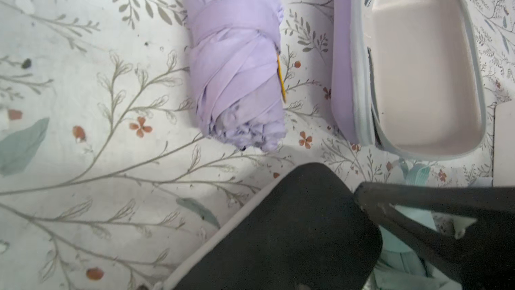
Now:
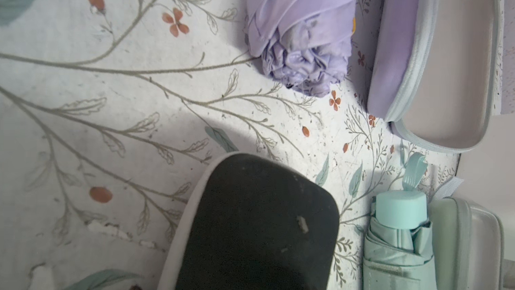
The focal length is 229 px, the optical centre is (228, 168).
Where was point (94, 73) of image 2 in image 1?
[82, 184]
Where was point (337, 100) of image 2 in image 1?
[308, 138]
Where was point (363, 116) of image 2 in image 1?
[343, 144]
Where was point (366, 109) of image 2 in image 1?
[344, 137]
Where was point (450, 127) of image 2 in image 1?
[447, 129]
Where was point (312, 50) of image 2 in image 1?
[244, 124]
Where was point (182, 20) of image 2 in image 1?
[145, 123]
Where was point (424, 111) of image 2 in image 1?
[413, 121]
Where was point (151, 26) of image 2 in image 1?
[121, 136]
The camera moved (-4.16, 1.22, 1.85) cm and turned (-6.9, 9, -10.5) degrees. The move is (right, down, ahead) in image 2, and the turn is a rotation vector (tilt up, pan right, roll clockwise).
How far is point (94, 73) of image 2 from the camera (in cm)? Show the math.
Match in image 1: (82, 184)
Lens distortion: small, but non-square pixels can throw off triangulation
Depth by eye ≈ 8.6 cm
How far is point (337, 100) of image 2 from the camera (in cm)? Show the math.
Match in image 1: (308, 138)
Lens distortion: small
Corrected for the turn = (308, 138) rotated by (6.9, -9, 10.5) degrees = (277, 123)
Shift in x = 277 - 337 = -60 px
Pixels from centre = 277 - 228 = 49 px
Depth = (focal length * move right - pixels from centre * move ahead) / shift = (229 * (-4.16) - 49 * 1.85) / (-60) = (-952.64 - 90.65) / (-60) = -1043.29 / (-60) = 17.4 cm
